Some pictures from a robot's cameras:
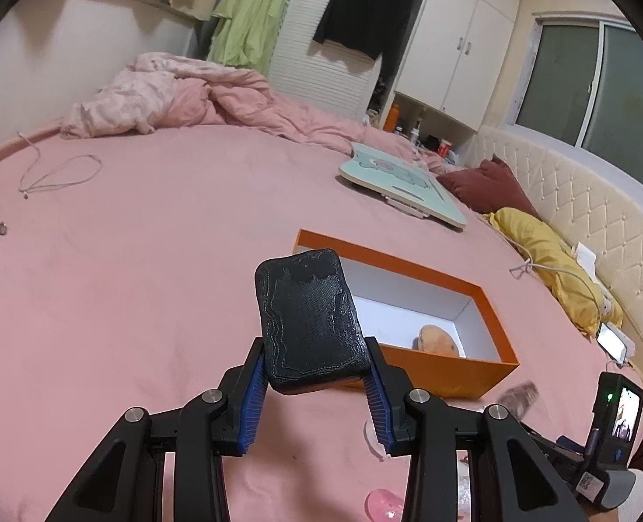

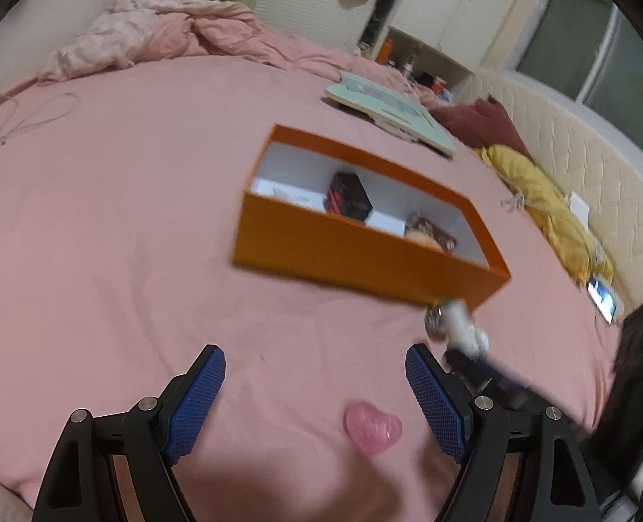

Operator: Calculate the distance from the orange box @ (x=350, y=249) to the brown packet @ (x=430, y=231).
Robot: 139 millimeters
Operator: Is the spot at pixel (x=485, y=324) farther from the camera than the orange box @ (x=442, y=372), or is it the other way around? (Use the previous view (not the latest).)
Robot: The spot at pixel (x=485, y=324)
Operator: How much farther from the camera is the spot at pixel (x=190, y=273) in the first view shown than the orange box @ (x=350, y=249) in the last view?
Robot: 85 millimeters
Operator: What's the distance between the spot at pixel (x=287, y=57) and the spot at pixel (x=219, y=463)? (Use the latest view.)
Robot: 1186 millimeters
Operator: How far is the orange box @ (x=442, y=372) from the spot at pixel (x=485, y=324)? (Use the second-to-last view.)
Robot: 122 millimeters
